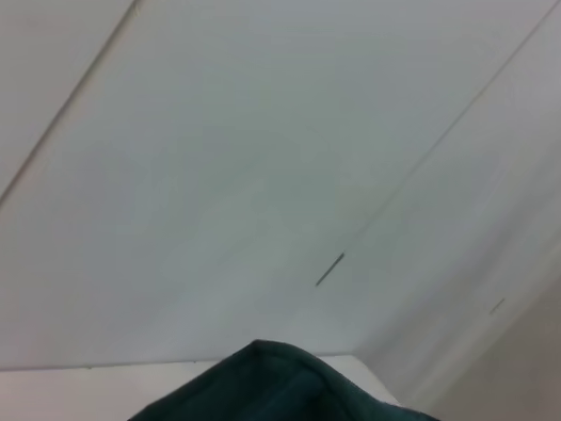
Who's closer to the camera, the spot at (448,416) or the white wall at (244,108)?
The white wall at (244,108).
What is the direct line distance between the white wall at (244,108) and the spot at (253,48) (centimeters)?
4.2 centimetres.
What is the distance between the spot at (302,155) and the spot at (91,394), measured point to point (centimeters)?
22.9 centimetres.
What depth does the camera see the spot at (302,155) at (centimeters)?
47.7 centimetres.
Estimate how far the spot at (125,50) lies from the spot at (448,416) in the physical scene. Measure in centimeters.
157.5 centimetres.
